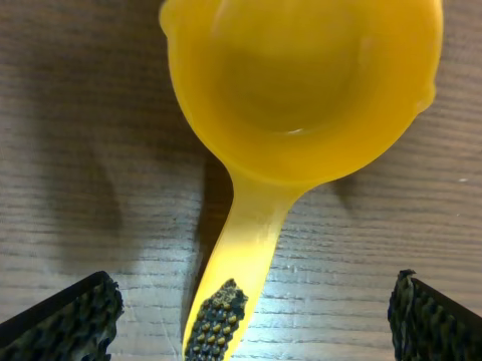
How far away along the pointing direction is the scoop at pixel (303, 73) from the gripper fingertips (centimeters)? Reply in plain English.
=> The approach depth from the fingertips to the scoop at pixel (303, 73) is about 3.9 centimeters.
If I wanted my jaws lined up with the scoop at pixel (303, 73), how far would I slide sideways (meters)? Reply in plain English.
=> With respect to the gripper tips, the lateral displacement of the scoop at pixel (303, 73) is 0.015 meters to the right.
